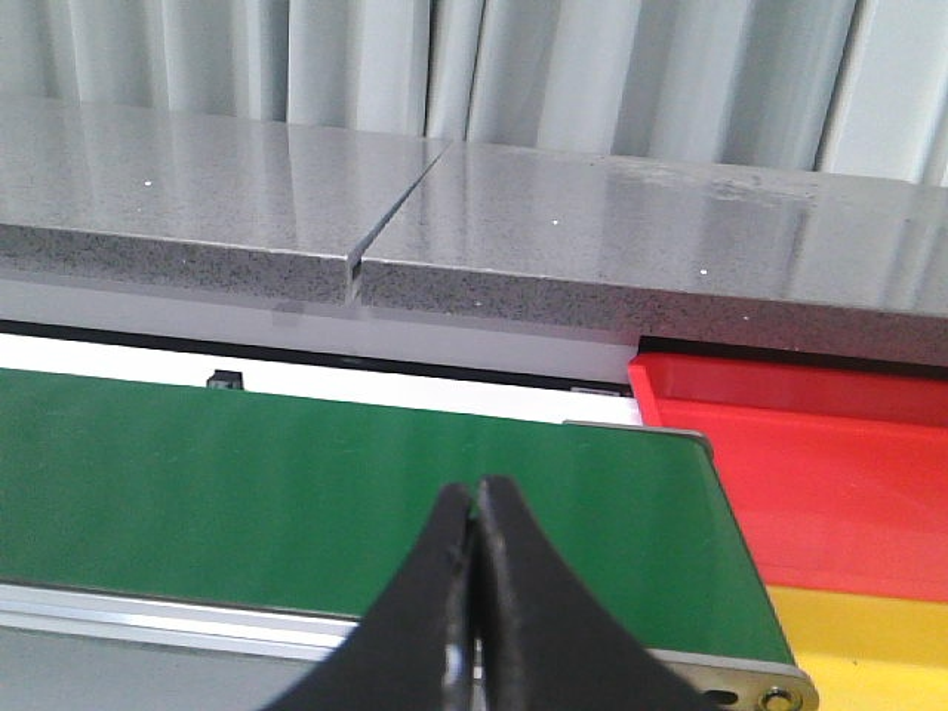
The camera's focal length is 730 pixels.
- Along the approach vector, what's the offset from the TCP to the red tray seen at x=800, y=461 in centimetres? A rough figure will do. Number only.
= 34
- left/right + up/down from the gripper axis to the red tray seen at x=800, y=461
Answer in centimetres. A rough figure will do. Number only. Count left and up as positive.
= [-22, -18]
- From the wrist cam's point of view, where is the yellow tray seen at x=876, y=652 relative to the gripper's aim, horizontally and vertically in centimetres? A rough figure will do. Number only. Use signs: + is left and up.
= [-18, -19]
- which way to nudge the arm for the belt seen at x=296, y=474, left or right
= left
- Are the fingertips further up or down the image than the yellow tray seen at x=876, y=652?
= up
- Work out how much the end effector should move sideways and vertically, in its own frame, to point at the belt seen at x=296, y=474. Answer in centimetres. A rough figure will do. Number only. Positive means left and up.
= [8, -10]
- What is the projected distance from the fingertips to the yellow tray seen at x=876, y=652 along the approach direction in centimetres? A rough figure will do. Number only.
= 17
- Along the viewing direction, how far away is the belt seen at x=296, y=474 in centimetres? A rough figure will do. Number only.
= 33
